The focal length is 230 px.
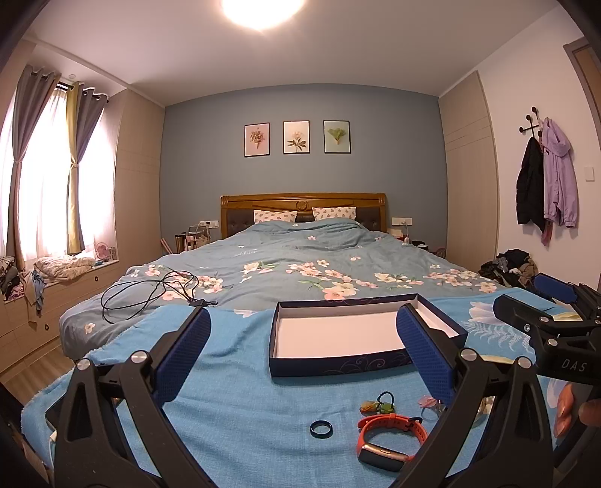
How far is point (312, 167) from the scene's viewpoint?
95.74 inches

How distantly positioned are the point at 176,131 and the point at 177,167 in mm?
499

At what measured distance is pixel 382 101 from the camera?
7.466 feet

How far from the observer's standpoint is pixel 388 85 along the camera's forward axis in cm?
218.7

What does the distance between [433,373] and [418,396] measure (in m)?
0.21

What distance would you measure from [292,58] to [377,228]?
2.00 meters

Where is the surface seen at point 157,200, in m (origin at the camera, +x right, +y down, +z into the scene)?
(-1.863, -0.532, 2.515)

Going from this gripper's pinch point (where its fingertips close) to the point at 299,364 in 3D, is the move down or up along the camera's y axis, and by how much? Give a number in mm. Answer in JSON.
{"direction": "down", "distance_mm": 117}

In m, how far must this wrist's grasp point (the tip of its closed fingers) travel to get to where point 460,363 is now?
0.09

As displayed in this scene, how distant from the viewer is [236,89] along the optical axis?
2296 millimetres

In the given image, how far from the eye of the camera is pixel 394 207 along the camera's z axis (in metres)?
2.46

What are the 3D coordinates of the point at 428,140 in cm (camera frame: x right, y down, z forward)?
(151.1, -122.5, 231.5)

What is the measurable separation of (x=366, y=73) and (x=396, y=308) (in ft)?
8.45

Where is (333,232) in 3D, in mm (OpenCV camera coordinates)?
(262, -80, 2005)

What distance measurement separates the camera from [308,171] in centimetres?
244.0

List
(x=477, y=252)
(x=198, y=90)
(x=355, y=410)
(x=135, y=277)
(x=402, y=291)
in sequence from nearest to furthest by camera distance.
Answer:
(x=355, y=410)
(x=402, y=291)
(x=135, y=277)
(x=477, y=252)
(x=198, y=90)

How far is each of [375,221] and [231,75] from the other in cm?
227.1

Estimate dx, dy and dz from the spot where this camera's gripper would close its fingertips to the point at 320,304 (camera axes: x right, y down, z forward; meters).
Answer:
(0.034, 0.087, 0.311)

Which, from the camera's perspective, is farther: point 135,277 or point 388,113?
point 388,113

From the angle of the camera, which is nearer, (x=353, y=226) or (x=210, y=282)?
(x=210, y=282)

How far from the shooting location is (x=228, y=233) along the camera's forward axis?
8.029 ft

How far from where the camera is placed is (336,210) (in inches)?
88.59

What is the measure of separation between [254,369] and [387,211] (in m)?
2.46

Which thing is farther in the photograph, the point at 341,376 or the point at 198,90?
the point at 198,90

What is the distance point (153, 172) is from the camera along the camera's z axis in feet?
7.77

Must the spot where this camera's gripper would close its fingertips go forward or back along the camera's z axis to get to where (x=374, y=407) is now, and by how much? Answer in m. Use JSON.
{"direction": "forward", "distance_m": 0.061}

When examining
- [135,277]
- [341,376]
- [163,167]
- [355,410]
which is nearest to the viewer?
[355,410]
